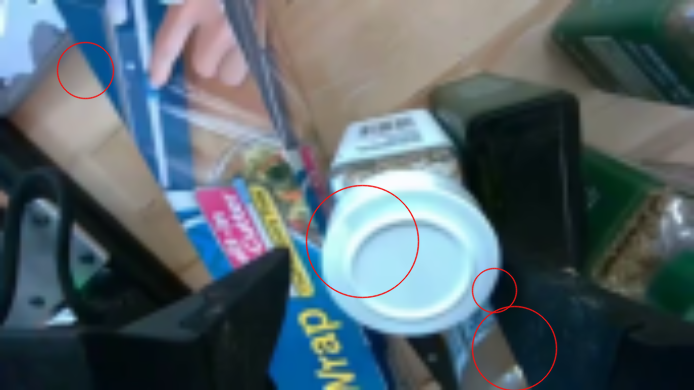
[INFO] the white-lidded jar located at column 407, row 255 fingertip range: 1 in
